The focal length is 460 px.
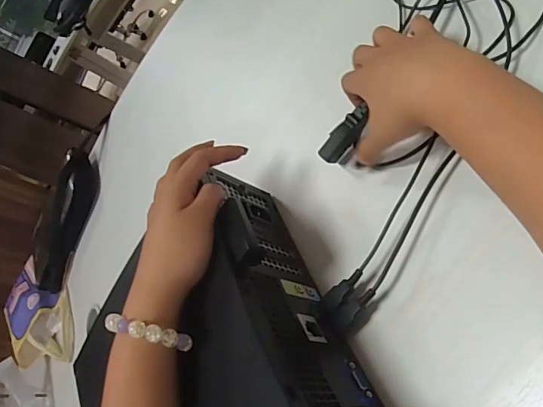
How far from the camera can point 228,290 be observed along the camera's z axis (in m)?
0.306

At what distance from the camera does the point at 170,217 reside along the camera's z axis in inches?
12.62

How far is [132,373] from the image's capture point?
0.281 m

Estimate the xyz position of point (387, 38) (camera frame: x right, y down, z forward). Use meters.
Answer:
(0.080, -0.129, 0.334)

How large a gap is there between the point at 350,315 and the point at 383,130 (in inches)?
5.10

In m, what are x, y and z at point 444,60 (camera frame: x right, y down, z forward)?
(0.100, -0.091, 0.261)

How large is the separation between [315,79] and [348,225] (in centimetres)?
19.2

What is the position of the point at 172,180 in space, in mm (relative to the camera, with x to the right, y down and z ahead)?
(-76, -19, 346)

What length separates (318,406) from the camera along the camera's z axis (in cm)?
25.0

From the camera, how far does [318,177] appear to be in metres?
0.415

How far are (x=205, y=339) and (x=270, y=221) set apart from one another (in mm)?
132

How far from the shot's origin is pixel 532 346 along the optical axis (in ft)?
0.759

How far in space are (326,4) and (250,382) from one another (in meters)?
0.449

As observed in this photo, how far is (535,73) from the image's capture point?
29.0 cm

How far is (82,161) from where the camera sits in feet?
2.914

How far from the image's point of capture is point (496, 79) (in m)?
0.225
